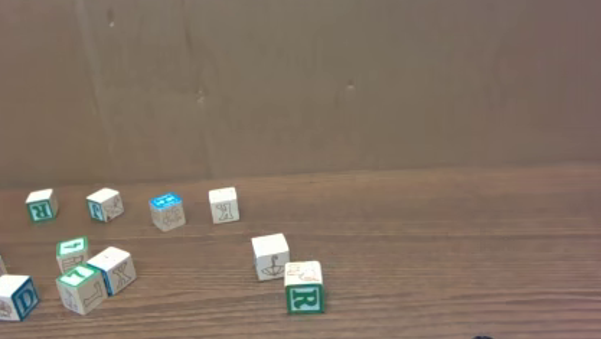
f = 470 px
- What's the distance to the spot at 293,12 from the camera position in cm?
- About 56.6 centimeters.
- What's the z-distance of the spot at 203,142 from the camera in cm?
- About 63.5 centimeters.
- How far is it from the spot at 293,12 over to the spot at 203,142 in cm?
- About 20.5 centimeters.
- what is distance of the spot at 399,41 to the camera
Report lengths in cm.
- About 57.5 centimeters.
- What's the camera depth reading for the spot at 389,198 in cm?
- About 55.8 centimeters.
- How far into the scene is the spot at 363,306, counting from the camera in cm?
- About 38.4 centimeters.
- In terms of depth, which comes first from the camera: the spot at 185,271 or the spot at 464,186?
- The spot at 185,271.
